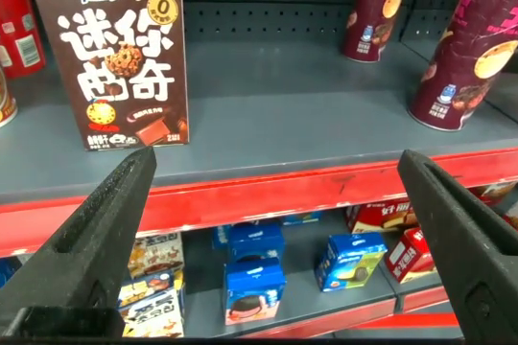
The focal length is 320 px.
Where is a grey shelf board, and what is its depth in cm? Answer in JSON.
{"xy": [306, 303], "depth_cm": 61.3}
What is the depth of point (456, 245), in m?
0.092
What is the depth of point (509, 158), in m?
0.362
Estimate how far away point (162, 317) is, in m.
0.476
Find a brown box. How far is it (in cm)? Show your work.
Pixel: (116, 37)
Edge pixels: (61, 75), (184, 69)
Apparent size = √((184 - 61)² + (75 - 69)²) = 123 px
Actual size ≈ 8.7 cm
Depth = focal length · actual size / apparent size = 320 · 8.7 / 123 = 22.6 cm
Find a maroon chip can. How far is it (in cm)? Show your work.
Pixel: (372, 17)
Edge pixels: (347, 21), (389, 33)
Apparent size = √((389 - 347)² + (33 - 21)²) = 44 px
Actual size ≈ 6.2 cm
Depth = focal length · actual size / apparent size = 320 · 6.2 / 44 = 45.1 cm
